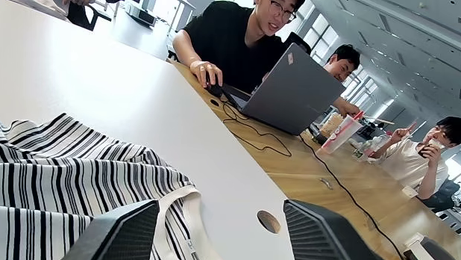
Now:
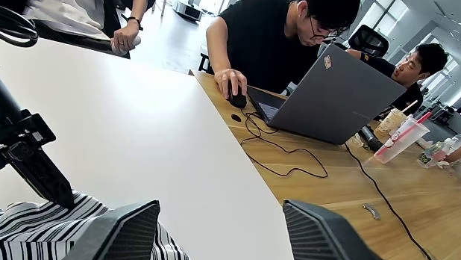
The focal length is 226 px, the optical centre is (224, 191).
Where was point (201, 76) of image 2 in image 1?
[177, 65]
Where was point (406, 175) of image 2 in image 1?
[346, 164]
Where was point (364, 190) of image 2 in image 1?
[319, 169]
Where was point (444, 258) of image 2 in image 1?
[380, 219]
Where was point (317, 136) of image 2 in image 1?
[279, 126]
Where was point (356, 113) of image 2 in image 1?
[310, 107]
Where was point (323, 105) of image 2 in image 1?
[285, 98]
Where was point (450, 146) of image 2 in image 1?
[377, 144]
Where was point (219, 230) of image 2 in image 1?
[221, 178]
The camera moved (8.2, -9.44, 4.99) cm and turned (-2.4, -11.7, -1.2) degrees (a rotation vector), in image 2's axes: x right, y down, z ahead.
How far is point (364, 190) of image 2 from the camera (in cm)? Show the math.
Same point in image 1: (319, 169)
Lens distortion: small
Without the rotation = (319, 169) rotated by (2.4, 11.7, 1.2) degrees = (381, 159)
Shift in y = 159 − 190 = -31 px
Pixels from centre = 159 − 191 = -32 px
Depth = (focal length × move down − pixels from centre × move ahead) / shift = (226 × (-9.44) − (-32) × 4.99) / (-31) = (-2133.44 − (-159.68)) / (-31) = -1973.76 / (-31) = 63.7 cm
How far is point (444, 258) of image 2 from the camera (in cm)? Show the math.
Same point in image 1: (380, 219)
Lens distortion: small
Without the rotation = (380, 219) rotated by (2.4, 11.7, 1.2) degrees = (459, 218)
Shift in y = 218 − 258 = -40 px
Pixels from centre = 218 − 191 = 27 px
Depth = (focal length × move down − pixels from centre × move ahead) / shift = (226 × (-9.44) − 27 × 4.99) / (-40) = (-2133.44 − 134.73) / (-40) = -2268.17 / (-40) = 56.7 cm
